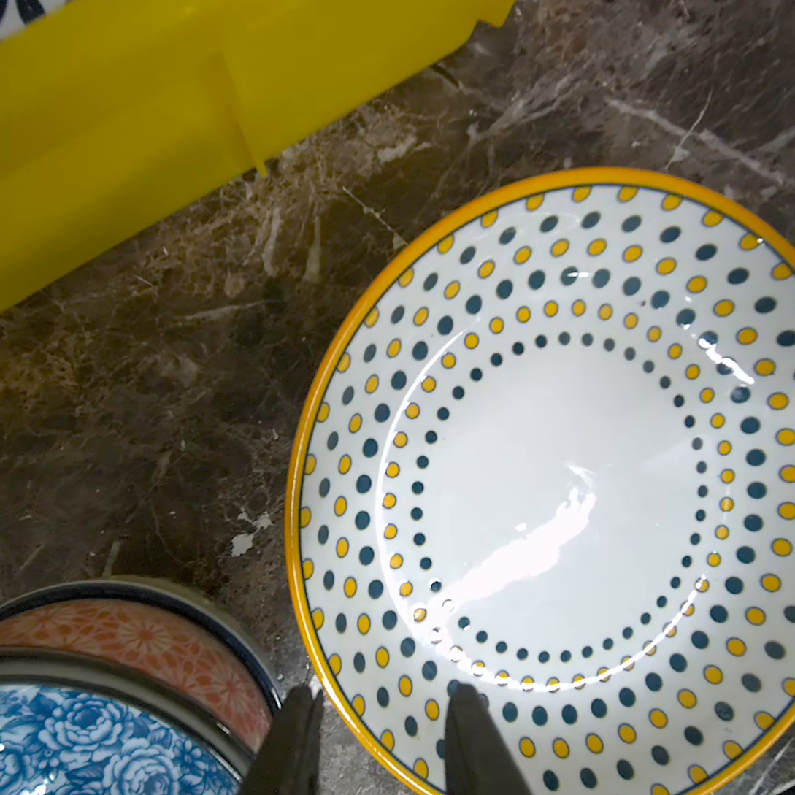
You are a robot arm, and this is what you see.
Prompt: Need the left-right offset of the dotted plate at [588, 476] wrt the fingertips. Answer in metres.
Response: 0.081 m to the right

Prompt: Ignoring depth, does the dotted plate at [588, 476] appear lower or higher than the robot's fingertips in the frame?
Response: higher

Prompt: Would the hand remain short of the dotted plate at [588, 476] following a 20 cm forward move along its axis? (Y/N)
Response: N

